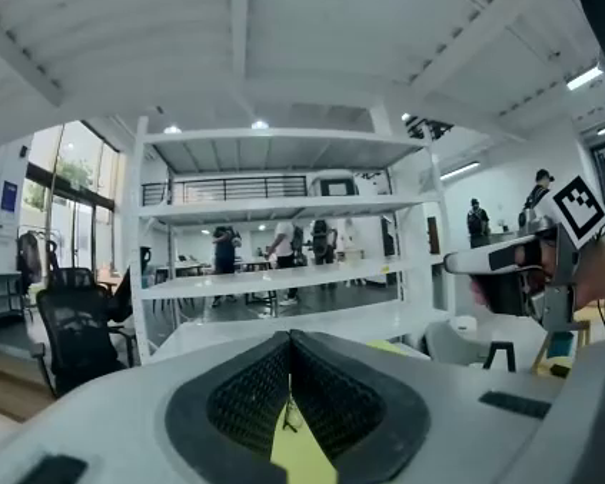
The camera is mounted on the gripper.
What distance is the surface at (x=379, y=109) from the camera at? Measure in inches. around 76.8 inches
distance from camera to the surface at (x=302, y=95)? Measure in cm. around 177.7 centimeters
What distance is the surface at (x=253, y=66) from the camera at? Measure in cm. around 159.9 centimeters
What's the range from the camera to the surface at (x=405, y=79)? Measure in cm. around 192.4 centimeters
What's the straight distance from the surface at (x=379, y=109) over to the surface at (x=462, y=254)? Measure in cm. around 229.4 centimeters
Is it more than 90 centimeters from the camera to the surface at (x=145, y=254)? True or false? true
